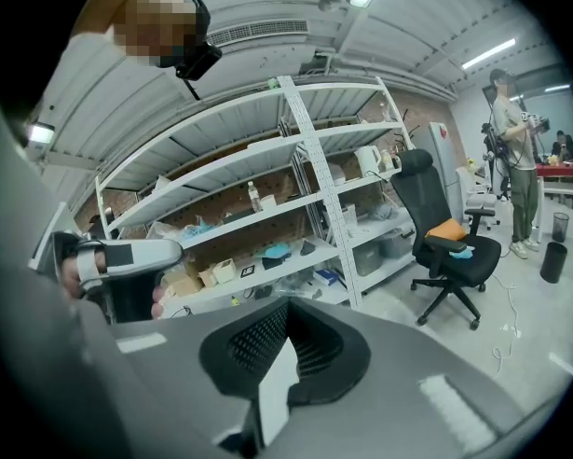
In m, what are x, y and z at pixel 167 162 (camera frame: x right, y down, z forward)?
(-1.184, -0.657, 1.072)

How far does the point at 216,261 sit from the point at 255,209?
950mm

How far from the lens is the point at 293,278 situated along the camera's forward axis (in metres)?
1.286

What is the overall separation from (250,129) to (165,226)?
1.161m

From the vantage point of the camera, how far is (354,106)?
1.117m

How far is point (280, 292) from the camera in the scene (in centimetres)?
124.8

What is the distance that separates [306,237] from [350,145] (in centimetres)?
109.8

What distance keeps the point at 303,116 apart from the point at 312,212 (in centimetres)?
88.3

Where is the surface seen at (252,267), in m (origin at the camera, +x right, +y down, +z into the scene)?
(-0.282, 0.309, 1.113)

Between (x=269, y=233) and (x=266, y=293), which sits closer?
(x=266, y=293)

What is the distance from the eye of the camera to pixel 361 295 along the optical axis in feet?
3.634

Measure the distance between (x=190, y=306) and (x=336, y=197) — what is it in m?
2.086

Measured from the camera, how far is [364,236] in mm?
955

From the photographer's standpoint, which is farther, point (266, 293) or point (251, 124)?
point (266, 293)

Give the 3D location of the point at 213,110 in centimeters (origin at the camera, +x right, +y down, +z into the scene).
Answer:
(-49.5, -80.2, 71.9)

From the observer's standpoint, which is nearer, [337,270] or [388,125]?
[388,125]

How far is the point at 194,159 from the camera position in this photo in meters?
1.255

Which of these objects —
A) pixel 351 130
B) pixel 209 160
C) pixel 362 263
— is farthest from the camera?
pixel 209 160

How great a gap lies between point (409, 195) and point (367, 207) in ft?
2.866

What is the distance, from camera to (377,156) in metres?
0.966

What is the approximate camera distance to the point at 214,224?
1.443 metres

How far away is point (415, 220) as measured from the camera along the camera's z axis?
693 millimetres

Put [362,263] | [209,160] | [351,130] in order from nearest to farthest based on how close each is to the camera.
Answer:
[351,130]
[362,263]
[209,160]
